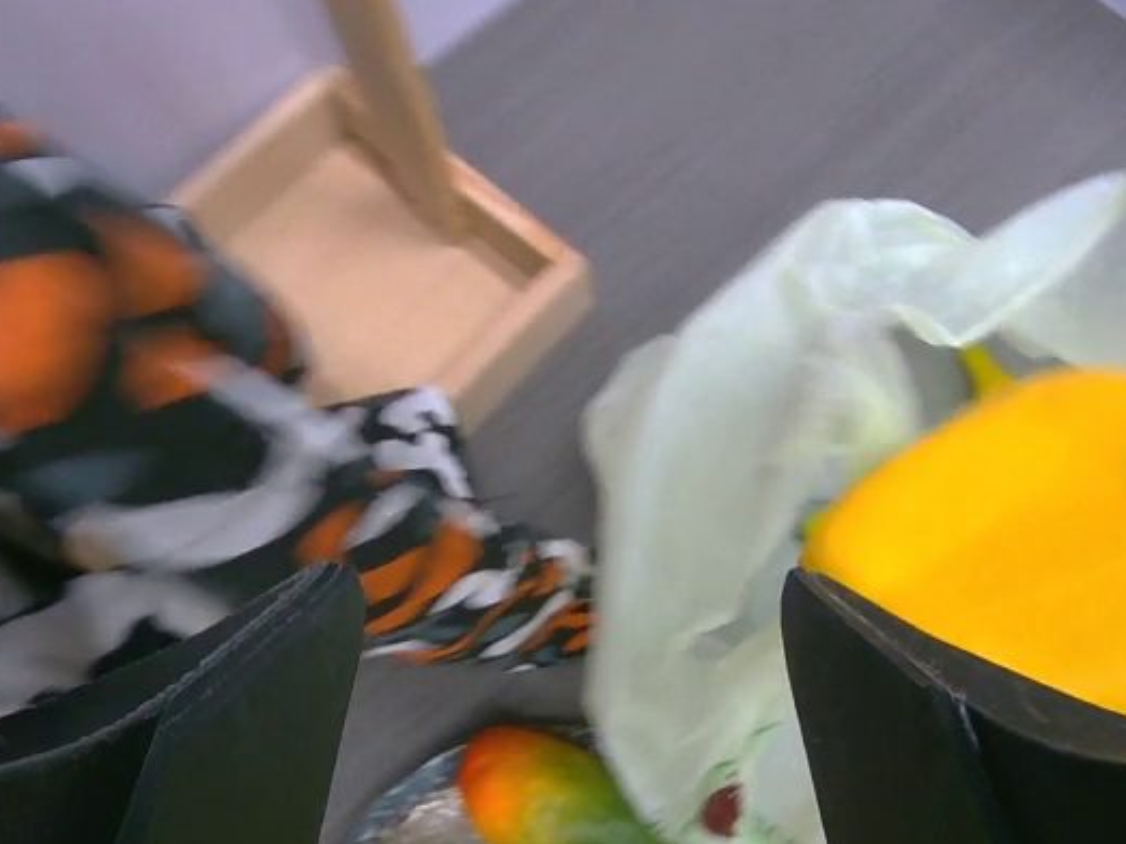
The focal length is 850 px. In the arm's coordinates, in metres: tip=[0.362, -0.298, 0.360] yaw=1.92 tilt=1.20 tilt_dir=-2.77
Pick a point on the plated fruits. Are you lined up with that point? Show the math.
Plated fruits: pixel (545, 802)
Spot straight below the gripper: (605, 670)
Gap right in the picture ≈ -0.035 m
Gap up in the picture ≈ -0.047 m
Picture right, in the arm's axes = (cos(yaw), sin(yaw)) = (cos(1.92), sin(1.92)) = (-0.342, 0.940)
Picture up, in the arm's axes = (-sin(yaw), cos(yaw)) = (-0.940, -0.342)
Move = gap right × picture right + gap up × picture up = -0.035 × (-0.342, 0.940) + (-0.047) × (-0.940, -0.342) = (0.056, -0.017) m
New position = tip + move = (0.362, -0.298) + (0.056, -0.017) = (0.418, -0.315) m
Distance to move = √(0.056² + (-0.017)²) = 0.059 m
Lined up (within 0.02 m)? 0.059 ≥ 0.02, so no
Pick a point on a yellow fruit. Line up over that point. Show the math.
Yellow fruit: pixel (1040, 530)
Spot straight below the gripper: (605, 670)
Gap right in the picture ≈ 0.080 m
Gap up in the picture ≈ 0.006 m
Picture right, in the arm's axes = (cos(yaw), sin(yaw)) = (cos(1.92), sin(1.92)) = (-0.342, 0.940)
Picture up, in the arm's axes = (-sin(yaw), cos(yaw)) = (-0.940, -0.342)
Move = gap right × picture right + gap up × picture up = 0.080 × (-0.342, 0.940) + 0.006 × (-0.940, -0.342) = (-0.033, 0.073) m
New position = tip + move = (0.362, -0.298) + (-0.033, 0.073) = (0.329, -0.225) m
Distance to move = √((-0.033)² + 0.073²) = 0.080 m
Already lined up (within 0.02 m)? 0.080 ≥ 0.02, so no
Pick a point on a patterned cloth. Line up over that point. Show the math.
Patterned cloth: pixel (95, 390)
Spot straight below the gripper: (605, 670)
Gap right in the picture ≈ -0.053 m
Gap up in the picture ≈ 0.013 m
Picture right, in the arm's axes = (cos(yaw), sin(yaw)) = (cos(1.92), sin(1.92)) = (-0.342, 0.940)
Picture up, in the arm's axes = (-sin(yaw), cos(yaw)) = (-0.940, -0.342)
Move = gap right × picture right + gap up × picture up = -0.053 × (-0.342, 0.940) + 0.013 × (-0.940, -0.342) = (0.006, -0.054) m
New position = tip + move = (0.362, -0.298) + (0.006, -0.054) = (0.368, -0.352) m
Distance to move = √(0.006² + (-0.054)²) = 0.054 m
Already lined up (within 0.02 m)? 0.054 ≥ 0.02, so no
